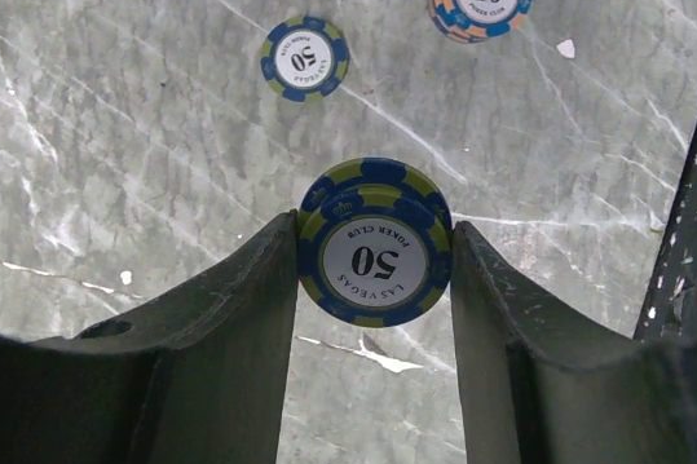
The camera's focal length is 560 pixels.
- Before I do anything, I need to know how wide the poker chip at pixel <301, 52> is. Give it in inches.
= 1.6
